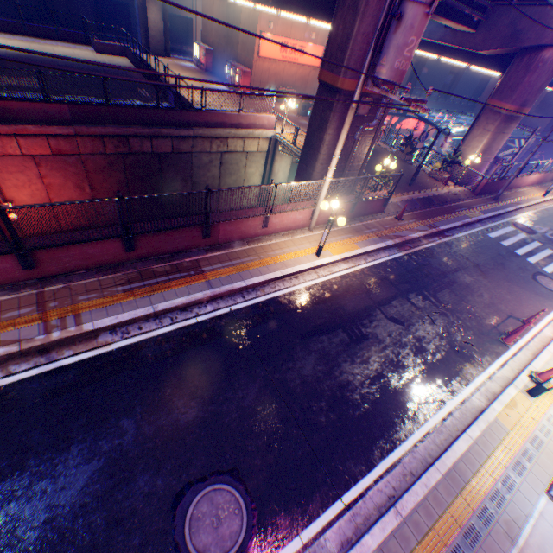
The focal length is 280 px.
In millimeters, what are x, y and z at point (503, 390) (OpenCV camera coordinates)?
(6396, 3228, 7797)

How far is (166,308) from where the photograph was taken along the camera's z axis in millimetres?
7500

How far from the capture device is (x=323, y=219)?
12008 millimetres

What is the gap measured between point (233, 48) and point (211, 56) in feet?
16.3

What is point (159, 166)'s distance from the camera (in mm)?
17297

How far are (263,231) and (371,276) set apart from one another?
451 cm

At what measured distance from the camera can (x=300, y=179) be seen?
1302 centimetres

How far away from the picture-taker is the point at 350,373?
293 inches

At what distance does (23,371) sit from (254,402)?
4.98 meters

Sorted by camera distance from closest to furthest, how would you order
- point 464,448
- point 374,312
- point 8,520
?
1. point 8,520
2. point 464,448
3. point 374,312

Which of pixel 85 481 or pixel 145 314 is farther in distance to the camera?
pixel 145 314

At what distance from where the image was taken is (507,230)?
16.6 meters

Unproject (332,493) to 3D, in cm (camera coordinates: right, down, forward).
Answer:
(110, 427, 543)

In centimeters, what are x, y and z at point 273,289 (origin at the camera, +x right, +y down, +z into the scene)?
(-10, 44, 908)

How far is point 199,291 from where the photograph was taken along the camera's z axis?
26.7 feet

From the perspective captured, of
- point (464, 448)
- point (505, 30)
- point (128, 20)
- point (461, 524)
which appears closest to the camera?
point (461, 524)

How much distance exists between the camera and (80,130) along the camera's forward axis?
549 inches

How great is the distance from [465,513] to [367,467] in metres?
1.94

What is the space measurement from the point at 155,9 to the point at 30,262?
34344mm

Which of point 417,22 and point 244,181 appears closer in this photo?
point 417,22

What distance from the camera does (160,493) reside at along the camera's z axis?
4.92m

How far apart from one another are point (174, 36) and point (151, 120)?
125 feet

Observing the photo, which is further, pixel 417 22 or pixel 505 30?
pixel 505 30
